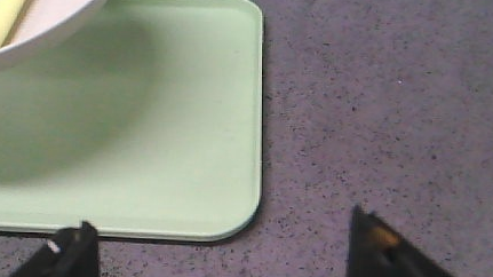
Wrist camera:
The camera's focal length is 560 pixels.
Teleop check — nudging the hand 20 cm forward, would it still be short of the tray at (x=125, y=131)? (yes/no)
Answer: yes
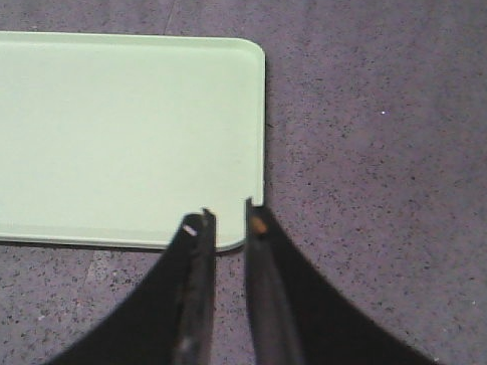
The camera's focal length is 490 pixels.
Teleop check — nudging the hand 12 cm forward, would it still be short of the tray at (x=42, y=138)? (yes/no)
Answer: yes
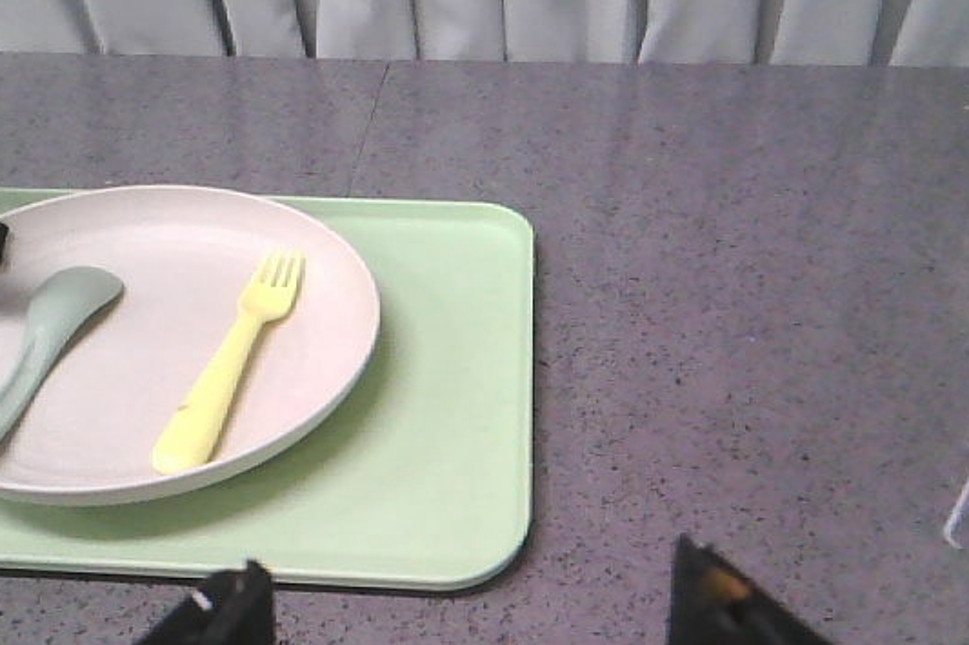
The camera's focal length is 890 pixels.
Teleop check — nudging the hand 50 cm forward, would it still be short of the tray at (x=404, y=493)? (yes/no)
Answer: no
